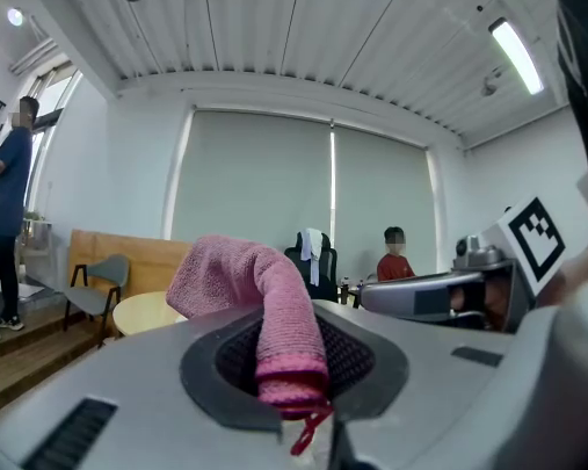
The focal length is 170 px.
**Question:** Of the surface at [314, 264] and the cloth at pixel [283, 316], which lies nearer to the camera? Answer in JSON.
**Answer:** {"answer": "cloth at pixel [283, 316]"}

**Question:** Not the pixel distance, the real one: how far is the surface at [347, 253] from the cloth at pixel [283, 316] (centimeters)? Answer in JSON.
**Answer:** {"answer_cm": 211}

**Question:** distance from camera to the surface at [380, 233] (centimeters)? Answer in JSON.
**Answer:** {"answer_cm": 217}

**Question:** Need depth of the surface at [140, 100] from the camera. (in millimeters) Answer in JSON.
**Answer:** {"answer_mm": 1380}

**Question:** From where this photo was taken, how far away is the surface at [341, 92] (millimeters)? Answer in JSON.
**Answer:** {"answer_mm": 1815}

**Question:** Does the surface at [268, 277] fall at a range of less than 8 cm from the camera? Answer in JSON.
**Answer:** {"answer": false}

